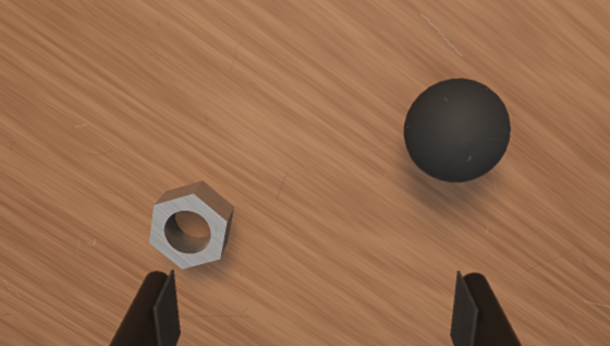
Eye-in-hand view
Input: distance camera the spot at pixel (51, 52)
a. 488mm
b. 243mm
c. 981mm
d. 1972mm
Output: b
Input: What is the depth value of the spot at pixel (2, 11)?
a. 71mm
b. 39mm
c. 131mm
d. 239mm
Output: d
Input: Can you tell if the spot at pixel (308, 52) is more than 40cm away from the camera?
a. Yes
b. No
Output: b
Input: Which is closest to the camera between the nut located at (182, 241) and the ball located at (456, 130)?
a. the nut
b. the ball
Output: b
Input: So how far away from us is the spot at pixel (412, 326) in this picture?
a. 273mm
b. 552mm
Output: a
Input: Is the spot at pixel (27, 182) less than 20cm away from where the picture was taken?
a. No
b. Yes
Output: a
